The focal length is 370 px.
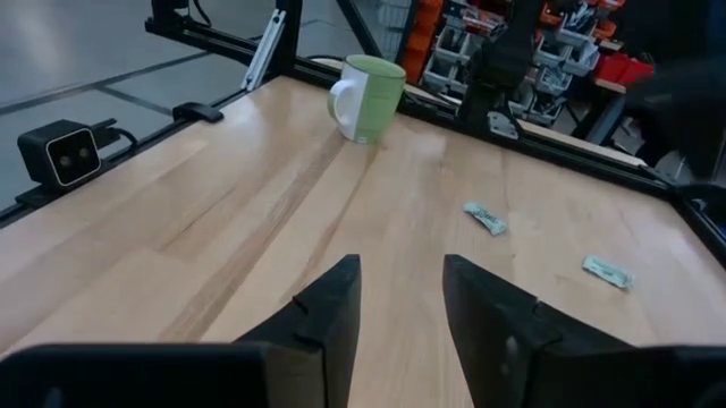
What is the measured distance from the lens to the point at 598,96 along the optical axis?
2.090 metres

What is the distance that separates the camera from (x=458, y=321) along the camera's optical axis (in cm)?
9.2

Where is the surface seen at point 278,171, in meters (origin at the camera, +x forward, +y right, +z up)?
(0.424, -0.100, 0.041)

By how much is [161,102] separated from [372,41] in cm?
204.2

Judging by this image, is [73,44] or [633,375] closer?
[633,375]

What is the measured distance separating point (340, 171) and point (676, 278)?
16.86 inches

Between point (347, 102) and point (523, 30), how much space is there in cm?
29.1

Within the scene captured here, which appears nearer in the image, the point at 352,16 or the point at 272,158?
the point at 272,158

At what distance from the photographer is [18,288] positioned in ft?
0.804

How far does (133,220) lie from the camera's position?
0.315m

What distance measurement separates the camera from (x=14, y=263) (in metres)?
0.258

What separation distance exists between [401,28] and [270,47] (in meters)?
2.014

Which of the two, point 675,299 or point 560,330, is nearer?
point 560,330

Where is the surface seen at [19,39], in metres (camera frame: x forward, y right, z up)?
(2.391, -2.259, 1.099)

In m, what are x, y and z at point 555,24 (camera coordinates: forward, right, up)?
(1.832, 0.956, 0.919)

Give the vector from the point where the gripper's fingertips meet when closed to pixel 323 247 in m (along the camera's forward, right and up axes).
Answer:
(0.234, -0.049, -0.019)

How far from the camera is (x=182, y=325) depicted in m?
0.251

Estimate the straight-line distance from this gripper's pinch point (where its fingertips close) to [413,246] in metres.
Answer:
0.269

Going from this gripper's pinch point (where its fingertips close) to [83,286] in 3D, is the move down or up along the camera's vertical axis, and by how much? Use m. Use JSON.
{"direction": "down", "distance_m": 0.037}

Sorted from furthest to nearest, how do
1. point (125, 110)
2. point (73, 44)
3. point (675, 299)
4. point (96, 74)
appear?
point (73, 44)
point (96, 74)
point (125, 110)
point (675, 299)

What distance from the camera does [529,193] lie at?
1.734 feet

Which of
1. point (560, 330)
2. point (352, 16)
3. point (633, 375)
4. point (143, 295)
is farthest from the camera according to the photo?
point (352, 16)

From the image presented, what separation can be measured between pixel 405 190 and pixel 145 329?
30.7 centimetres

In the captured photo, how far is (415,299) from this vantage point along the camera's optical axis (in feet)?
1.045

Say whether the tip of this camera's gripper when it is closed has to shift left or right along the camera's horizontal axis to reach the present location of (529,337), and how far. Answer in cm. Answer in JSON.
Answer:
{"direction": "right", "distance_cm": 1.7}

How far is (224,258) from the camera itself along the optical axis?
306mm

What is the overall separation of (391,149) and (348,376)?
0.473 m
